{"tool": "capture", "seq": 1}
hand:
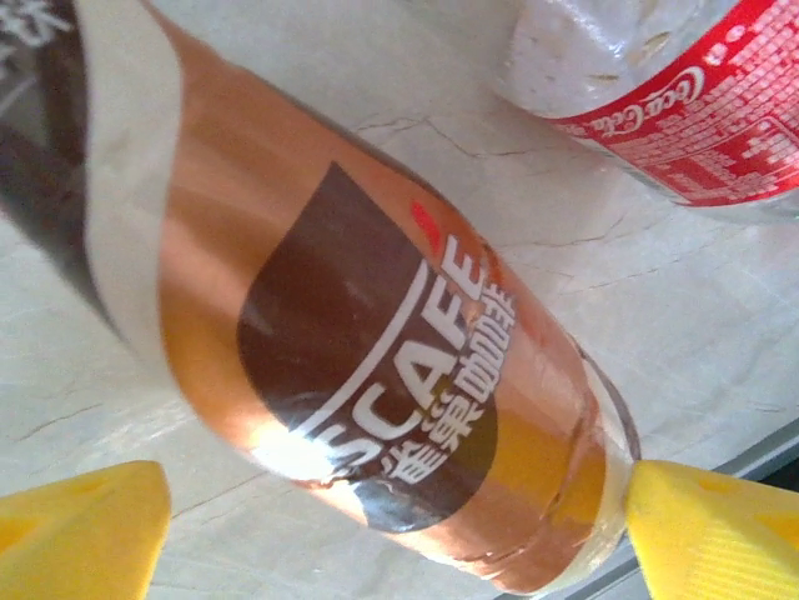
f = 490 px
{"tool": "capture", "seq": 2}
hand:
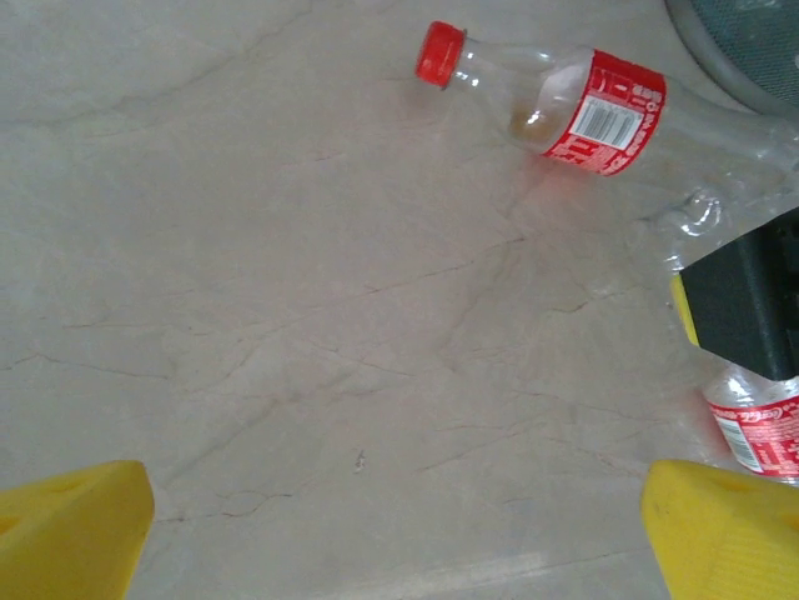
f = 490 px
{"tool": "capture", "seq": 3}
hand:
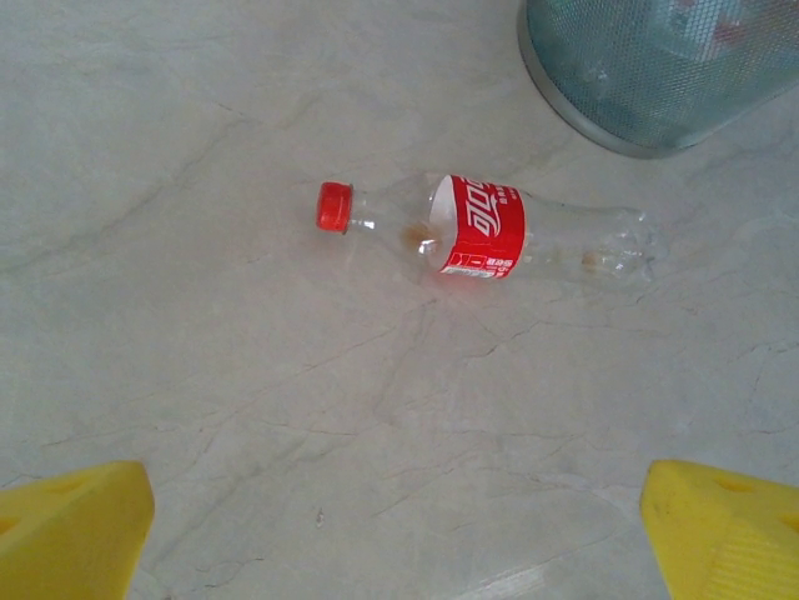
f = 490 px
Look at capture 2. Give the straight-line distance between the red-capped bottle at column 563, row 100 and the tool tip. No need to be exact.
Approximately 23 centimeters
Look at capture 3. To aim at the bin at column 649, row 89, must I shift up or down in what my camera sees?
Up
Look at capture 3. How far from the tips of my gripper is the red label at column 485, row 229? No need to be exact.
Approximately 23 centimeters
